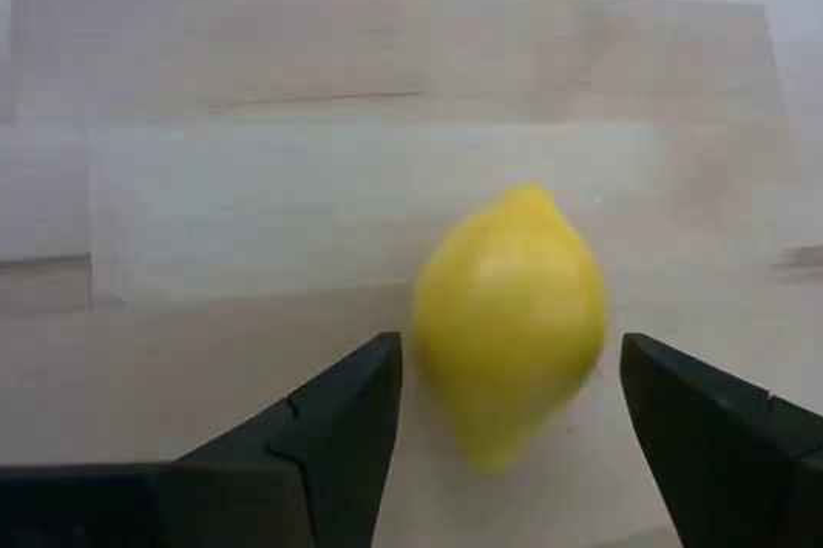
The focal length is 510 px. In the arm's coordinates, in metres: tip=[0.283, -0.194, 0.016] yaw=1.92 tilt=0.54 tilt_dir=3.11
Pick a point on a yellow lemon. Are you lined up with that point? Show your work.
Yellow lemon: at (508, 346)
Spot straight below the gripper: (526, 354)
Gap right in the image ≈ -0.006 m
Gap up in the image ≈ 0.002 m
Image right, in the arm's axes = (cos(yaw), sin(yaw)) = (cos(1.92), sin(1.92)) = (-0.342, 0.940)
Image up, in the arm's axes = (-sin(yaw), cos(yaw)) = (-0.940, -0.342)
Move = gap right * image right + gap up * image up = -0.006 * (-0.342, 0.940) + 0.002 * (-0.940, -0.342) = (0.000, -0.006) m
Goal = tip + move = (0.283, -0.194) + (0.000, -0.006) = (0.283, -0.200) m
Distance to move = sqrt(0.000^2 + (-0.006)^2) = 0.006 m
Lined up (within 0.02 m)? 0.006 < 0.02, so yes
